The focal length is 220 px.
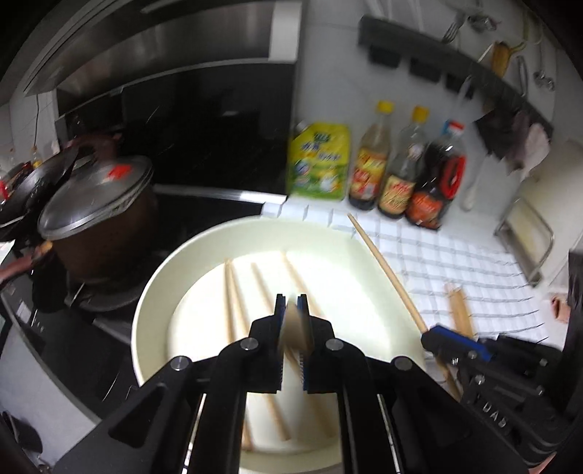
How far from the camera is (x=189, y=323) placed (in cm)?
23.0

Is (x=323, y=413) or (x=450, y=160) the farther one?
(x=450, y=160)

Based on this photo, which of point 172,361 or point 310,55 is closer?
point 172,361

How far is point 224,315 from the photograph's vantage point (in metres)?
0.245

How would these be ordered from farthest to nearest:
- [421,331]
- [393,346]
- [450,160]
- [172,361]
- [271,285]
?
[450,160], [271,285], [393,346], [421,331], [172,361]

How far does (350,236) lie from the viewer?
0.277 metres

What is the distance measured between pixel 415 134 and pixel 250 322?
0.431 metres

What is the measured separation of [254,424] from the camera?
15.7cm

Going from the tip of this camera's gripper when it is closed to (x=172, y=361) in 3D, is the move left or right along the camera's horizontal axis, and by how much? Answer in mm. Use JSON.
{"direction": "left", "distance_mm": 43}

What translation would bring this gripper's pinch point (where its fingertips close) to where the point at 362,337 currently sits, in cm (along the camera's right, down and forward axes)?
(8.4, 7.4, 10.6)

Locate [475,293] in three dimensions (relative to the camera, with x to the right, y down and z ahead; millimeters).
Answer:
(361, 95, 318)

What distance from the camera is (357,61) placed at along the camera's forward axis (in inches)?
12.74

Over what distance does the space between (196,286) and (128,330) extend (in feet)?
0.404

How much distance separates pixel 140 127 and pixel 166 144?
9.5cm

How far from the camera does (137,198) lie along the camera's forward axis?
208 millimetres

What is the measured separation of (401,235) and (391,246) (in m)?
0.036

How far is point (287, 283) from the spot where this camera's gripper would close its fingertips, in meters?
0.158

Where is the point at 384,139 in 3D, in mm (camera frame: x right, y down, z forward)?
(182, -206, 375)

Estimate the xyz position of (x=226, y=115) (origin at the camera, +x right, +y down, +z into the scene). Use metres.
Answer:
(-0.127, -0.253, 0.371)

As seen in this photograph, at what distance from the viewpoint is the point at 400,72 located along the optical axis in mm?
317

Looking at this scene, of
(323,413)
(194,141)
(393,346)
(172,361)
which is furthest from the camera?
(194,141)

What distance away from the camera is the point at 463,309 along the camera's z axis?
11.35 inches

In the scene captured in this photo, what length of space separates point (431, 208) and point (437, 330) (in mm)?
353

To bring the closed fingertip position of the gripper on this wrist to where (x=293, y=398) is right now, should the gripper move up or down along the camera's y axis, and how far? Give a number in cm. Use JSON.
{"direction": "down", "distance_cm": 11.5}

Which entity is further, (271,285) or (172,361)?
(271,285)

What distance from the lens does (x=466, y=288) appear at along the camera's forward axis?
32.7cm

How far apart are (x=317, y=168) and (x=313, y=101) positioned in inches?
6.03
